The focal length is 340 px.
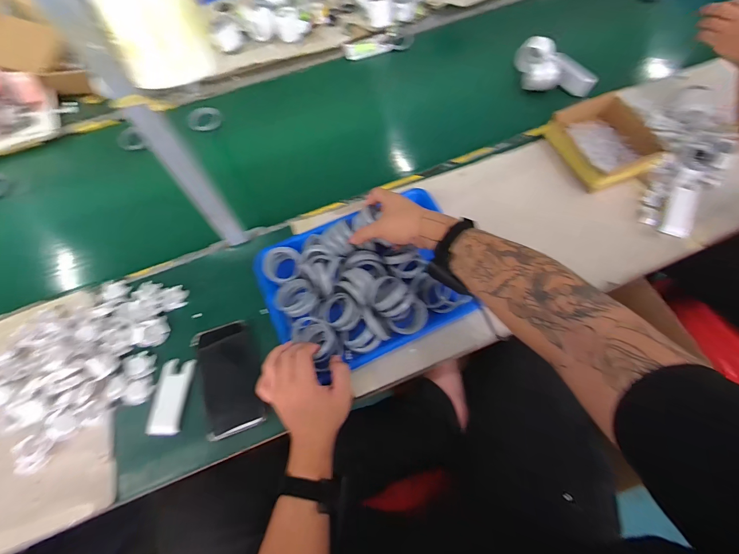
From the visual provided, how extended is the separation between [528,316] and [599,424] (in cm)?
11.3

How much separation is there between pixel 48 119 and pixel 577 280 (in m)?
1.08

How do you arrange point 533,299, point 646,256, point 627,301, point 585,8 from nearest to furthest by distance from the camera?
point 533,299
point 646,256
point 627,301
point 585,8

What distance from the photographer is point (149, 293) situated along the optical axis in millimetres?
575

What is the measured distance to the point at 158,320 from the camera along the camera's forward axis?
0.55m

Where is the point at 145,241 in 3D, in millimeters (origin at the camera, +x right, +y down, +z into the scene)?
(-857, -137, 1301)

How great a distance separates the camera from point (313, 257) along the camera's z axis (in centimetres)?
55.1

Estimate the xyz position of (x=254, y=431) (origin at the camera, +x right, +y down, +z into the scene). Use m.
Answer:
(-0.168, 0.226, 0.498)

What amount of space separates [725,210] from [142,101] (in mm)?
957

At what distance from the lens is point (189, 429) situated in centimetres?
49.8

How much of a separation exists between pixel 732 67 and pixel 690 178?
9.79 inches

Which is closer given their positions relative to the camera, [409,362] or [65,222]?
[409,362]

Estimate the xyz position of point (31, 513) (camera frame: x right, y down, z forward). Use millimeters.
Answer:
(-495, 346, 497)

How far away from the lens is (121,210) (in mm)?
1212

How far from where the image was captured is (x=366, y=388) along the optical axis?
53.1 cm

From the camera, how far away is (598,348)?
0.30 metres

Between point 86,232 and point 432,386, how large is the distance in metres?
1.27

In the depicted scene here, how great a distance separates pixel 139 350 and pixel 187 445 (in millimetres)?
173

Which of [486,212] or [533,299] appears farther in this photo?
[486,212]

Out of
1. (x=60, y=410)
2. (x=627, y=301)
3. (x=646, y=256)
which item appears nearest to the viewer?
(x=60, y=410)

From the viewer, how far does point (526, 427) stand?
70.7 centimetres

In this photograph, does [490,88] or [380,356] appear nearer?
[380,356]

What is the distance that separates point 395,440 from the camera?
66.7 cm
